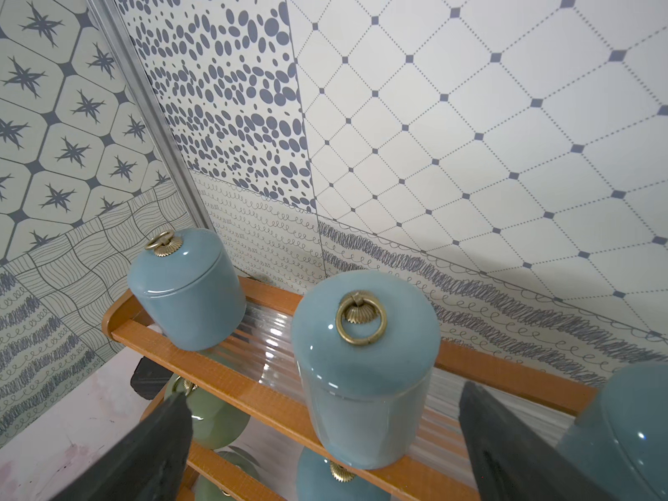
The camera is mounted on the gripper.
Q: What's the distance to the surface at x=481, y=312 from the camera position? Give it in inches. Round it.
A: 14 inches.
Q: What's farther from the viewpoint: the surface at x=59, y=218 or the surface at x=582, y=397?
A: The surface at x=59, y=218.
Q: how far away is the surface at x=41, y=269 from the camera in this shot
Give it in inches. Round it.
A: 19 inches.
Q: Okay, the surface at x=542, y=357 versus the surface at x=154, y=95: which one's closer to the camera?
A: The surface at x=542, y=357.
